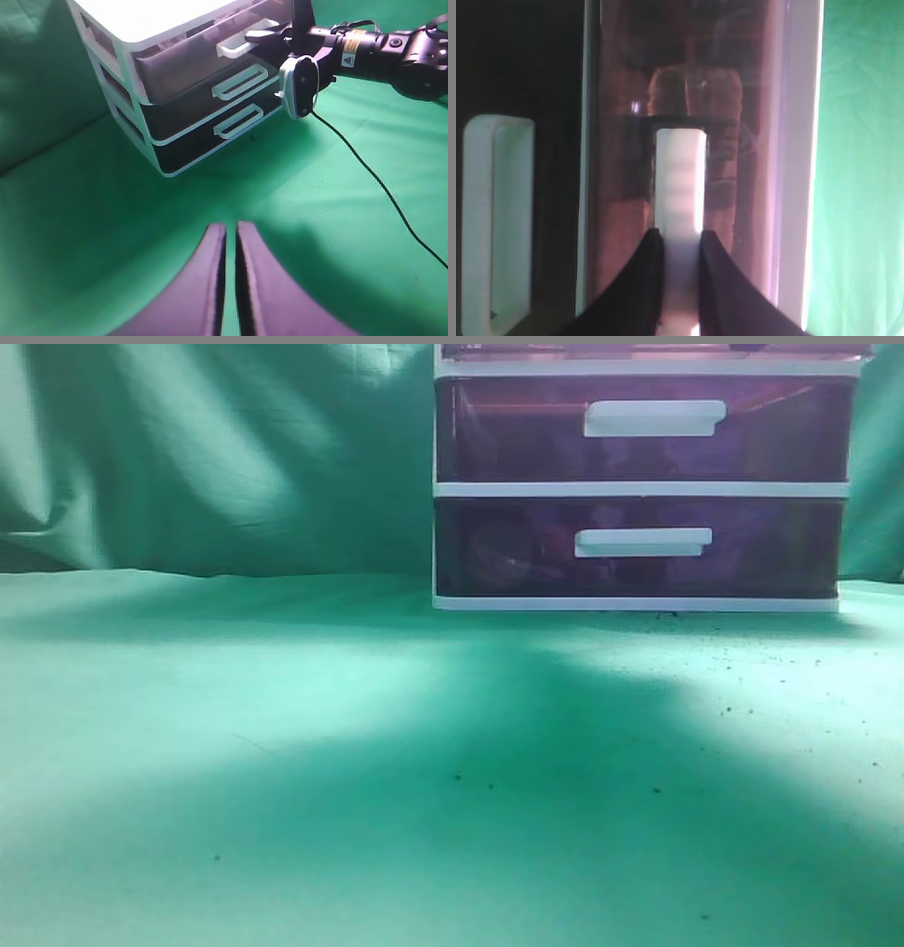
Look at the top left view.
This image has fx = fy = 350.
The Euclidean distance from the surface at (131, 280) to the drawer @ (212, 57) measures 37.1 cm.
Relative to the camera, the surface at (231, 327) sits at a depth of 51.3 cm.
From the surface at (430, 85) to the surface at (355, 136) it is 35.4 cm.
